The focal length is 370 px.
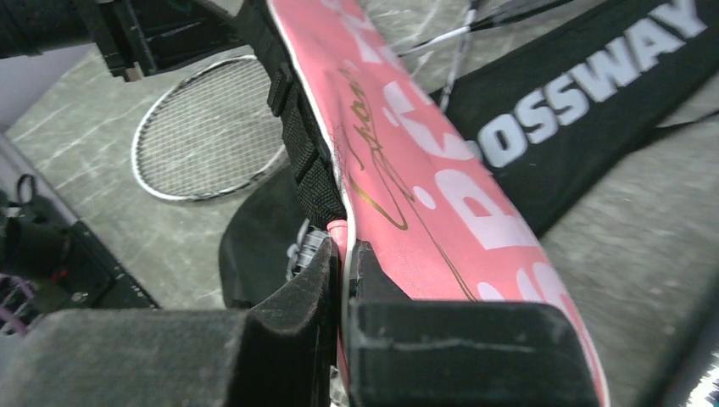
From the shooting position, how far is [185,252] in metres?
0.42

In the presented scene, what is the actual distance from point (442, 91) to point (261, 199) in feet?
0.78

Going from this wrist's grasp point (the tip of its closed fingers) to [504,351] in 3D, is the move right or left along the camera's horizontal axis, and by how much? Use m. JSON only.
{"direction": "right", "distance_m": 0.017}

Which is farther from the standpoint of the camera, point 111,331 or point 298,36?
point 298,36

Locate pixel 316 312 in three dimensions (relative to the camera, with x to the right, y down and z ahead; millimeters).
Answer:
(-10, 23, 76)

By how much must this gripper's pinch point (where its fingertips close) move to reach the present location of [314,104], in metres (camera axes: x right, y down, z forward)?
(-0.019, -0.065, 0.026)

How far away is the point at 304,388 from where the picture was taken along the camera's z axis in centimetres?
5.9

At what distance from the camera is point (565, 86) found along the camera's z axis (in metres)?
0.39

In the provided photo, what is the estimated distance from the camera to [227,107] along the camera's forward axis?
0.49 metres

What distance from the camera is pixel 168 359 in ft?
0.10

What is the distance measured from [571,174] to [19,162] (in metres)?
0.73

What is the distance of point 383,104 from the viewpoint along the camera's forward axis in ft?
0.82

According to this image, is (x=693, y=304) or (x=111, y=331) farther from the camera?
(x=693, y=304)

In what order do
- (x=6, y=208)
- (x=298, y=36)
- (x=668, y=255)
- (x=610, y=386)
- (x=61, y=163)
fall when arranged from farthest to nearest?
1. (x=61, y=163)
2. (x=6, y=208)
3. (x=668, y=255)
4. (x=610, y=386)
5. (x=298, y=36)

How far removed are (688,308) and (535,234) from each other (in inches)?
5.19

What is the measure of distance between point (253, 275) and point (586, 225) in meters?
0.33

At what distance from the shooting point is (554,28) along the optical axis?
0.42 m

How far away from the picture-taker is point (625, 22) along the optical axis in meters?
0.40

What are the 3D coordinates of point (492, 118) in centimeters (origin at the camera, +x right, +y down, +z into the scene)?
(13.5, -9.0, 39.3)

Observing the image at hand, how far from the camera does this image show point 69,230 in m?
0.46

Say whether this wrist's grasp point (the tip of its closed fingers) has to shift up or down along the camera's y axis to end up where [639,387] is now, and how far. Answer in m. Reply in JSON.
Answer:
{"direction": "down", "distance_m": 0.130}

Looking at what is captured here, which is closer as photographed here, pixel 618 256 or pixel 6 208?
pixel 618 256

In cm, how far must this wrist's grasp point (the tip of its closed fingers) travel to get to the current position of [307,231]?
24.7

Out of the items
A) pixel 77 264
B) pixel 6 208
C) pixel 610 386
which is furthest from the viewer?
pixel 77 264

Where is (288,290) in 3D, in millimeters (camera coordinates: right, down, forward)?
(-19, 22, 90)

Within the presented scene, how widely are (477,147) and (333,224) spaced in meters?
0.29

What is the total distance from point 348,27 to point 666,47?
0.34m
